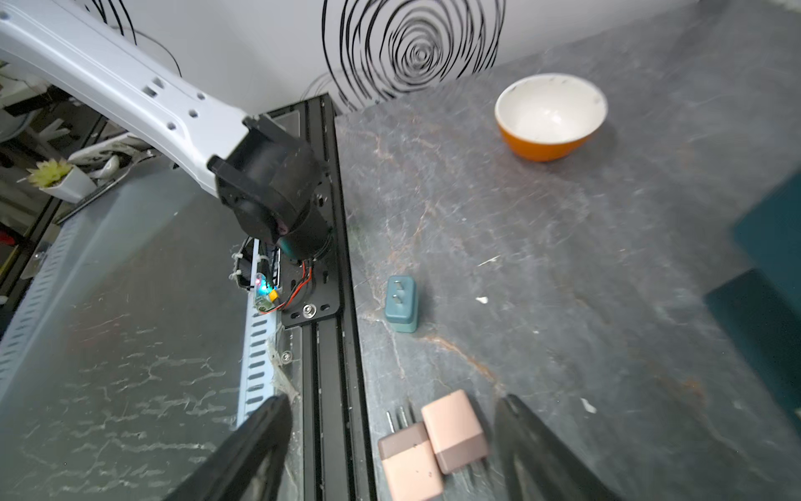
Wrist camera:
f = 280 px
Planning a pinch grasp: is the small orange bowl at <552, 108> narrower than the 20 cm finger gap?
Answer: Yes
